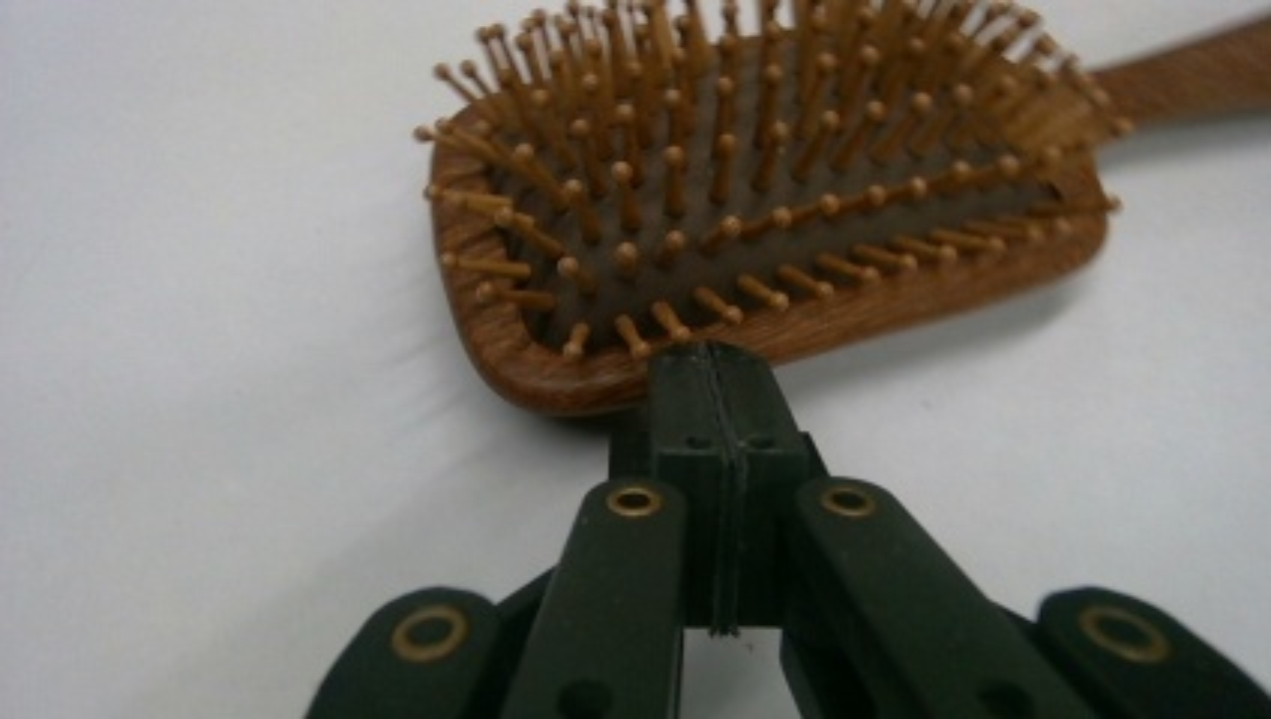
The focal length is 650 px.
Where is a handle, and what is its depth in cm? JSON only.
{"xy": [1206, 79], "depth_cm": 14.9}
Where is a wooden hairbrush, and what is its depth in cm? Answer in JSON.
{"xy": [792, 187], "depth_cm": 11.0}
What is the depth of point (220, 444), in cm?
12.1
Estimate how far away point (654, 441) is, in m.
0.076
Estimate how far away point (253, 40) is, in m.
0.183
